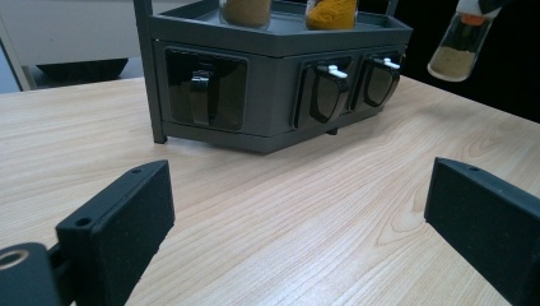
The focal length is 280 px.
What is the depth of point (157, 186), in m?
0.083
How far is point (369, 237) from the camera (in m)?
0.280
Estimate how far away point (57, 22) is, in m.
1.304
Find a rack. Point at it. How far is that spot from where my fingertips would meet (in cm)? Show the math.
Where the fingertips would meet: at (293, 172), depth ≈ 11.4 cm
Rack: at (266, 70), depth ≈ 31.2 cm
Forward = object depth − fingertip depth = 31.2 − 11.4 = 19.8 cm
Right of the fingertips ≈ -1.3 cm
Down from the fingertips ≈ -10.1 cm
Distance = √(forward² + right² + down²) = √(19.8² + (-1.3)² + (-10.1)²) = 22.3 cm
